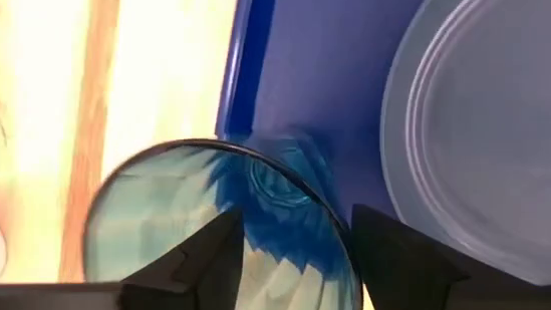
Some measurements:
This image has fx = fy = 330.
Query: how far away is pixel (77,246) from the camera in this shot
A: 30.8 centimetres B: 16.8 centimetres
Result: A: 30.8 centimetres
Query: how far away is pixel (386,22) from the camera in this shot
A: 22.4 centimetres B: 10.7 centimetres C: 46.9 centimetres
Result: A: 22.4 centimetres
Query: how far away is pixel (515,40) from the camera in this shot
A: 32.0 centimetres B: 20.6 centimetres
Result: B: 20.6 centimetres
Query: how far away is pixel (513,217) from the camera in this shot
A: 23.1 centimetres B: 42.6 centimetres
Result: A: 23.1 centimetres
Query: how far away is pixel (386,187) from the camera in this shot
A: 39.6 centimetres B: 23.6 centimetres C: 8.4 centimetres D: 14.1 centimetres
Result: B: 23.6 centimetres
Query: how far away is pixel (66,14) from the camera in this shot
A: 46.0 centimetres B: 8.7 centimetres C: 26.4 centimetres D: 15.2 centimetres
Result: C: 26.4 centimetres
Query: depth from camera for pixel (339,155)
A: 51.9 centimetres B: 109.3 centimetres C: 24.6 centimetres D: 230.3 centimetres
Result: C: 24.6 centimetres
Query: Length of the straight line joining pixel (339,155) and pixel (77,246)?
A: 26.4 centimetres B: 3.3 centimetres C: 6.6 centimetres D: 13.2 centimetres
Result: A: 26.4 centimetres
